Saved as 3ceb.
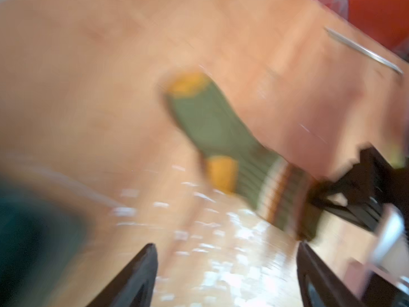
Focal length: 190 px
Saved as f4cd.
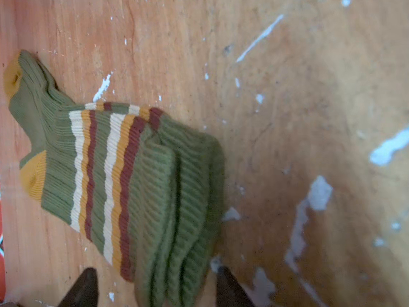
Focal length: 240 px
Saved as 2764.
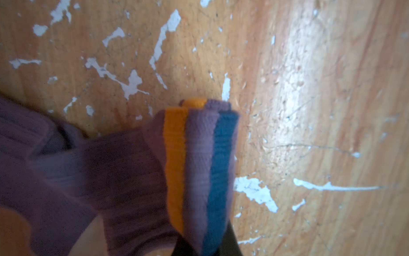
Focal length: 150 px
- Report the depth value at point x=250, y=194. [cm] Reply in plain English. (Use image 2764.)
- 10.2 cm.
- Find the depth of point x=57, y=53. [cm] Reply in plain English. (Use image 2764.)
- I'd say 9.1 cm.
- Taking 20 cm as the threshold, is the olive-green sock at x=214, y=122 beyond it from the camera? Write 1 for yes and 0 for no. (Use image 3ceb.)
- 1
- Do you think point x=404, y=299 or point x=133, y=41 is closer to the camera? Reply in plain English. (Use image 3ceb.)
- That's point x=404, y=299.
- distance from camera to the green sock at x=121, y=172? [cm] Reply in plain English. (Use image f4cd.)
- 13.7 cm from the camera.
